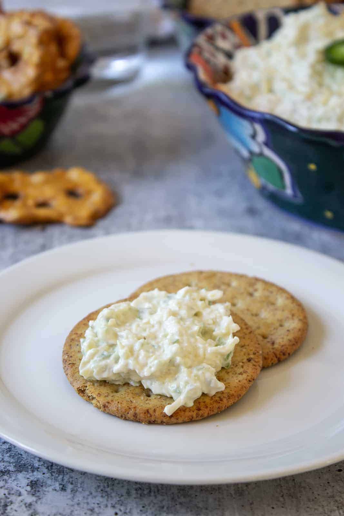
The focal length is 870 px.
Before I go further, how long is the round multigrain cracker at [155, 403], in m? approximately 0.064 m
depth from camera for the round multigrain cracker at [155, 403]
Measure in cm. approximately 29.3 cm
